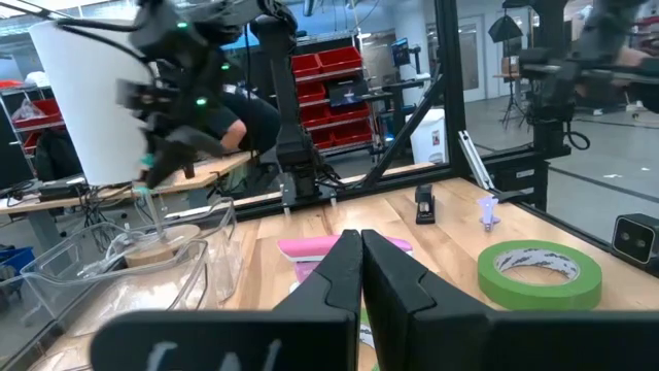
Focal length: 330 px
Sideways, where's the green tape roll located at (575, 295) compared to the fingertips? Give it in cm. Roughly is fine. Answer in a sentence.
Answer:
I need to move sideways to line up with the green tape roll located at (575, 295), and the move is 23cm to the right.
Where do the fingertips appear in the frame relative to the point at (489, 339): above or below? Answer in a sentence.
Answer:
In the frame, the fingertips are above the point at (489, 339).
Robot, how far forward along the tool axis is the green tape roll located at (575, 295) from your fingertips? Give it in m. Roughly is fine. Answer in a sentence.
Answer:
The green tape roll located at (575, 295) lies ahead of the gripper tips, along the gripper axis, by 0.17m.
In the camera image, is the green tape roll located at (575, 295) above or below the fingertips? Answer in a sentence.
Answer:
In the camera image, the green tape roll located at (575, 295) is below the fingertips.
